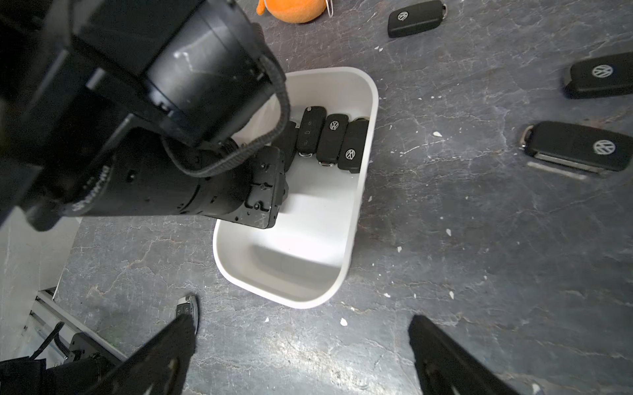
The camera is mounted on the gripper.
measured depth of point column 438, row 50 = 11 in
less depth (point column 205, row 365 vs point column 172, row 39) = point column 172, row 39
point column 88, row 302 farther than point column 493, row 108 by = 8 in
far object point column 117, row 369 vs point column 322, row 45 = point column 322, row 45
direct distance point column 205, row 365–point column 88, row 302 = 13 in
